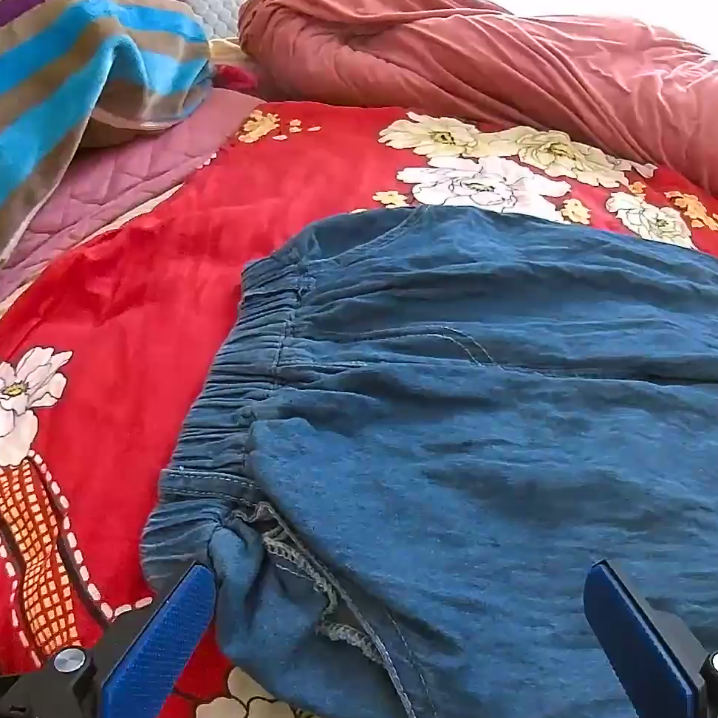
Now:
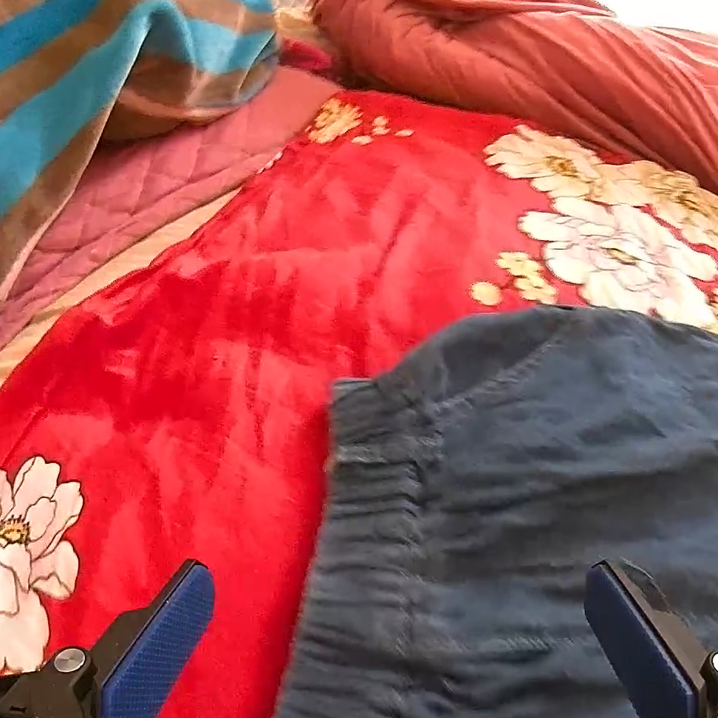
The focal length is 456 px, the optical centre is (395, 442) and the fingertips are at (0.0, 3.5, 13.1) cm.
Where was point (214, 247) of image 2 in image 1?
[166, 211]
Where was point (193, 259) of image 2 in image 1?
[151, 219]
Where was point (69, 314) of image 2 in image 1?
[62, 257]
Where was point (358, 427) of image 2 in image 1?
[260, 279]
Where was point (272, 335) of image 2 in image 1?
[208, 253]
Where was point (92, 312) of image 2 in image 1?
[80, 253]
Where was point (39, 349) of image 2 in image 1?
[37, 282]
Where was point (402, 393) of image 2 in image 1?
[288, 256]
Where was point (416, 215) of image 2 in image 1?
[316, 178]
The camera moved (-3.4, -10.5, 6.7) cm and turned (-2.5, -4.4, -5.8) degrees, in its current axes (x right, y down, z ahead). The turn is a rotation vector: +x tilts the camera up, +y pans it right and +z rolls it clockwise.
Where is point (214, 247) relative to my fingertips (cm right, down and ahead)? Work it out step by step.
Match in image 1: (166, 211)
Lens distortion: too large to triangulate
Depth ≈ 25.7 cm
Right of the camera ≈ -11.6 cm
Down from the camera ≈ -12.6 cm
Offset = (right, down, depth) - fingertips = (-11.6, -12.6, 25.7) - (0.0, 3.5, 13.1) = (-11.6, -16.1, 12.6) cm
Between the fingers? no
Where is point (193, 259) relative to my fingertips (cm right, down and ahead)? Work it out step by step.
Match in image 1: (151, 219)
Lens distortion: too large to triangulate
Depth ≈ 24.3 cm
Right of the camera ≈ -12.3 cm
Down from the camera ≈ -11.2 cm
Offset = (right, down, depth) - fingertips = (-12.3, -11.2, 24.3) - (0.0, 3.5, 13.1) = (-12.3, -14.7, 11.2) cm
Between the fingers? no
